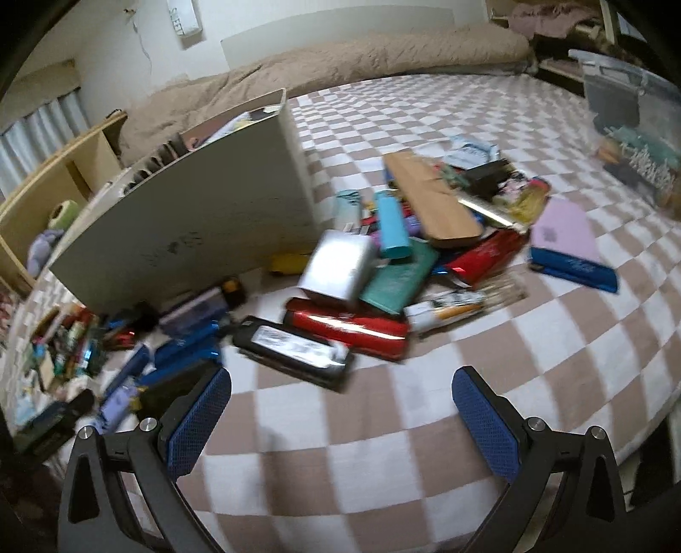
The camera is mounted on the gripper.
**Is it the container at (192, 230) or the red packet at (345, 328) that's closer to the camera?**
The red packet

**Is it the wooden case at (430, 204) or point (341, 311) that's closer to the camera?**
Point (341, 311)

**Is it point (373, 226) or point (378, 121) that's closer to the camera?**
Point (373, 226)

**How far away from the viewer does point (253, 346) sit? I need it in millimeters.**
149 mm

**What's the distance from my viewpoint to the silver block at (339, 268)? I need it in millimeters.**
157 mm

